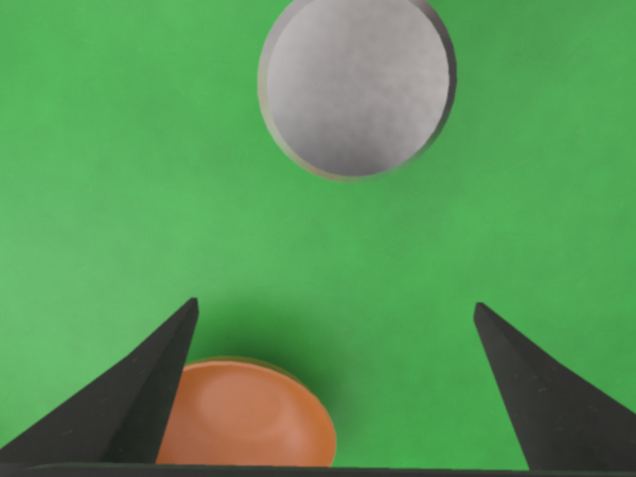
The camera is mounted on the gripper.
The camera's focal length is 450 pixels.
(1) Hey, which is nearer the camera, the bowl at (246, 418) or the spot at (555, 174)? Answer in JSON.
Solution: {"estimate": "spot at (555, 174)"}
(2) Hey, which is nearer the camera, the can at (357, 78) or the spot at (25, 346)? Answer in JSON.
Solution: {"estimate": "can at (357, 78)"}
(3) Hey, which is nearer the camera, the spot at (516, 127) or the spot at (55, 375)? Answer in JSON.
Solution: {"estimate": "spot at (516, 127)"}
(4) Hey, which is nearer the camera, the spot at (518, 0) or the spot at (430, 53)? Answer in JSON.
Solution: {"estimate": "spot at (430, 53)"}
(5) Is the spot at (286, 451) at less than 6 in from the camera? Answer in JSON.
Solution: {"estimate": false}
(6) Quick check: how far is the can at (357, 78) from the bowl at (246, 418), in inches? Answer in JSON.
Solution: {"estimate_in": 12.2}
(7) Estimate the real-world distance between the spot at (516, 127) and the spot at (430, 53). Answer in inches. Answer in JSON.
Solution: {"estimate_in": 5.7}
